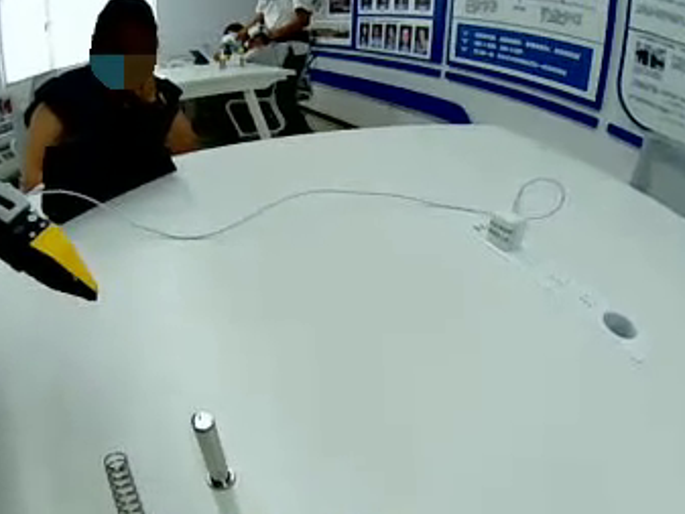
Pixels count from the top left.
I need to know: is pixel x=236, y=183 nearer the camera than pixel x=127, y=425 is? True or false?
False.
Quick one: depth of pixel x=196, y=480? (Unit: inches)
8.4 in.
Which is nearer in depth, pixel x=232, y=222 or pixel x=403, y=31?
Pixel x=232, y=222.
